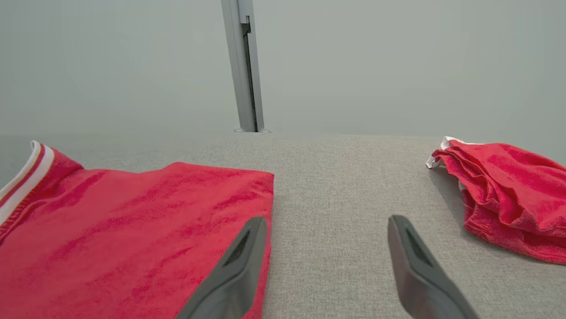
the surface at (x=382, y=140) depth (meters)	0.45
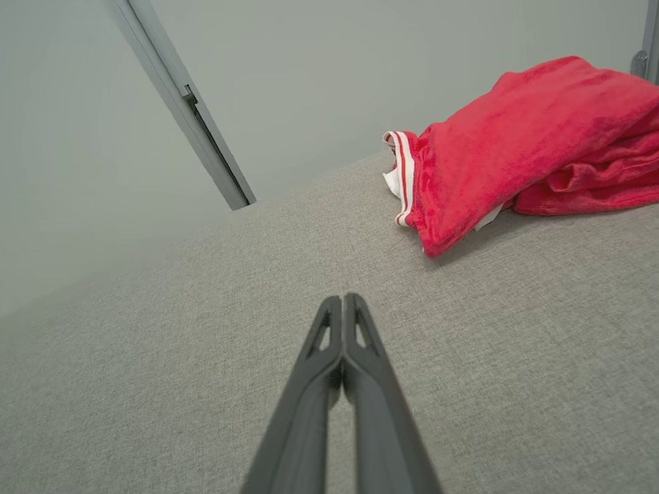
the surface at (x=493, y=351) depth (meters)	0.17
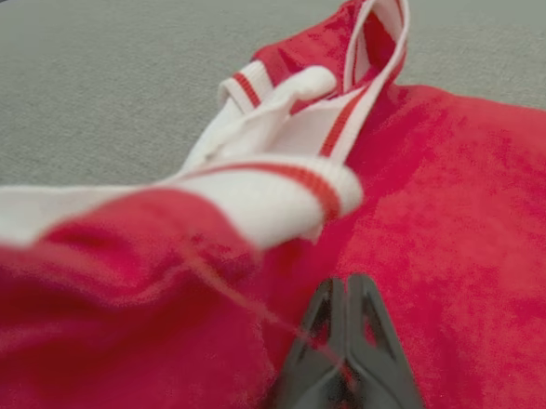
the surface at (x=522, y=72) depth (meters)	0.25
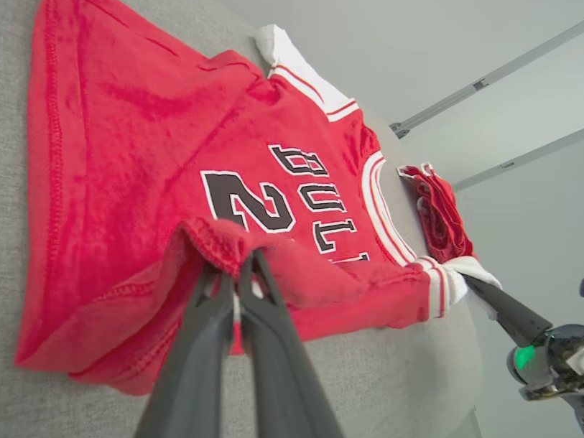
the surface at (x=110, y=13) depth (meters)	0.20
